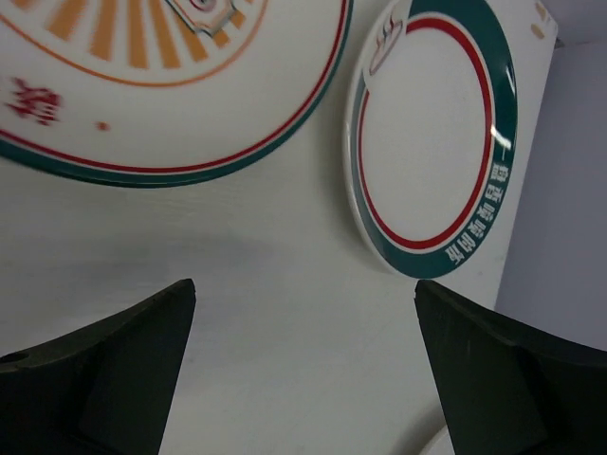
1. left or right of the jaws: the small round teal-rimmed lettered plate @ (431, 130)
Right.
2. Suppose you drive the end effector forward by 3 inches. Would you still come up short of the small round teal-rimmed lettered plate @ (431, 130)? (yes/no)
Yes.
